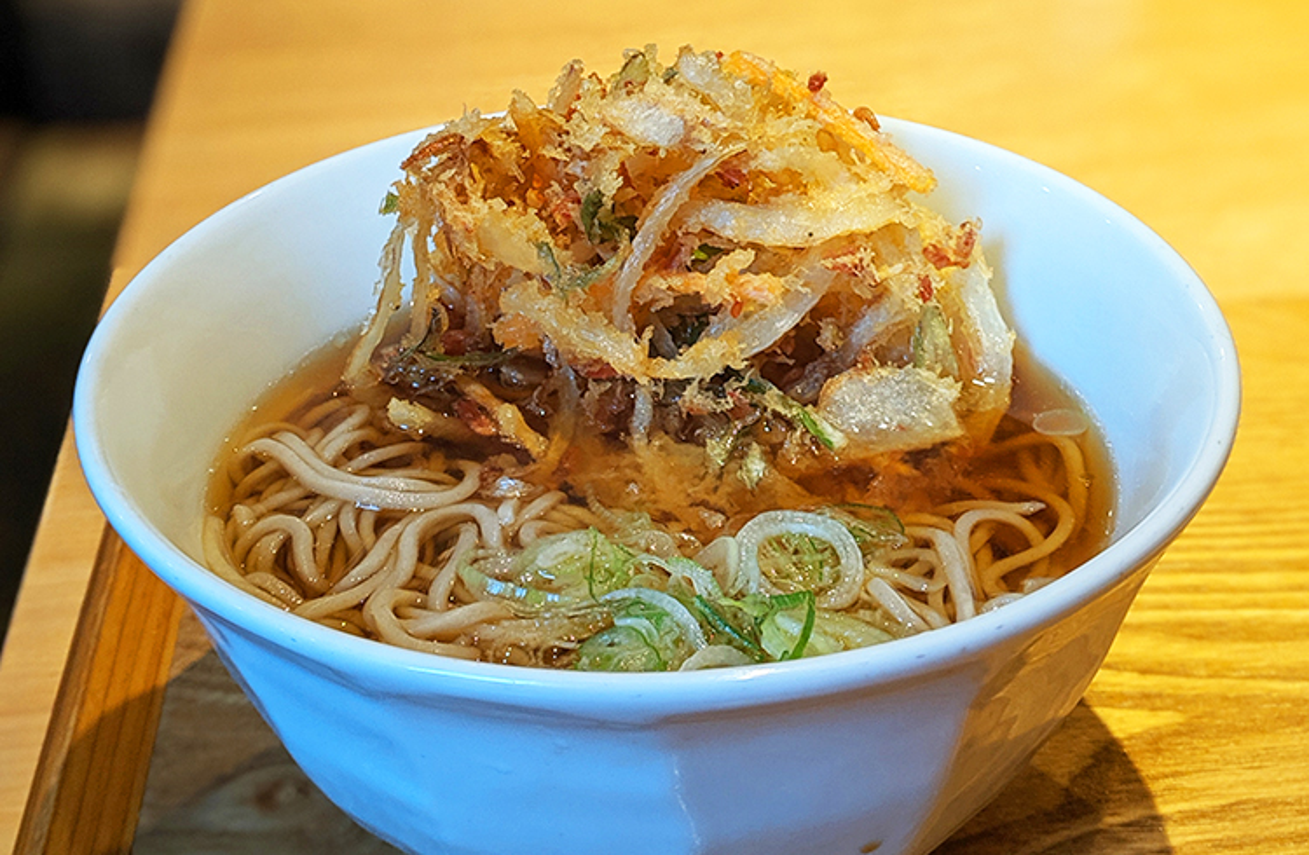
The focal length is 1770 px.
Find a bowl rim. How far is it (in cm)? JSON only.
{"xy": [665, 684], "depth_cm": 26.2}
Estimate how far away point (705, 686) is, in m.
0.262
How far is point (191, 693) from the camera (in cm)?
37.7
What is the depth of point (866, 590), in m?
0.338
